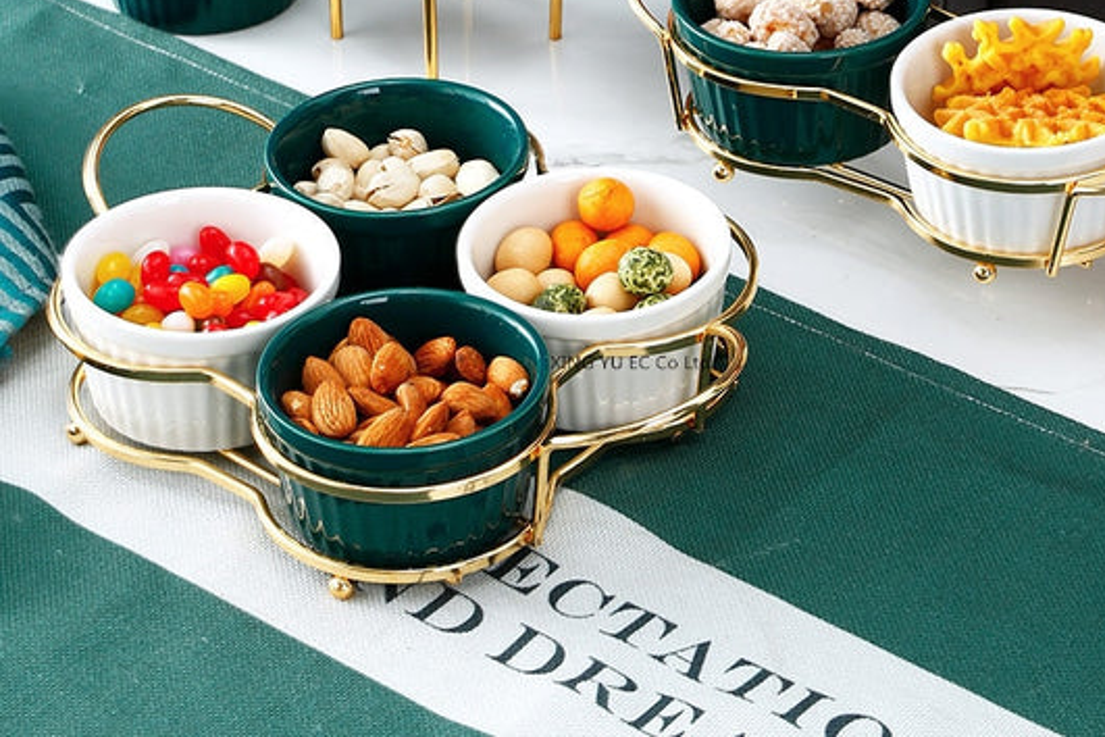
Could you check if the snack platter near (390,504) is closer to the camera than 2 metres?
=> Yes
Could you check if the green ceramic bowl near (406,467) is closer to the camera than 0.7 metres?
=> No
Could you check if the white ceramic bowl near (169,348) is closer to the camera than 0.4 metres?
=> No
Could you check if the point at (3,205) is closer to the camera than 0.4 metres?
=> No
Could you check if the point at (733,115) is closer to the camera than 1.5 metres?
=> Yes
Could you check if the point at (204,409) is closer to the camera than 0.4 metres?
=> No
